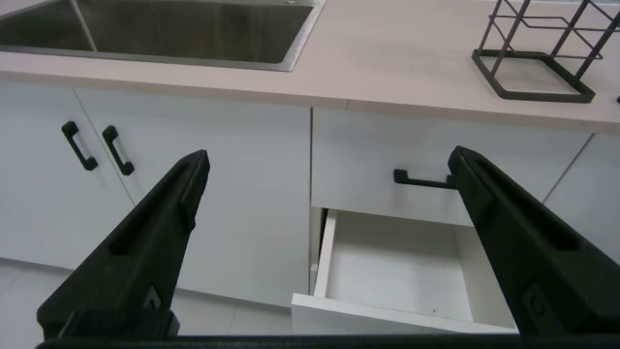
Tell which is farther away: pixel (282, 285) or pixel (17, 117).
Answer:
Pixel (282, 285)
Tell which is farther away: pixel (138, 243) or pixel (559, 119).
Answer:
Pixel (559, 119)
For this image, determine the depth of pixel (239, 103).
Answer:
45.6cm
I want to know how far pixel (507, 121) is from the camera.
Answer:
39.7cm
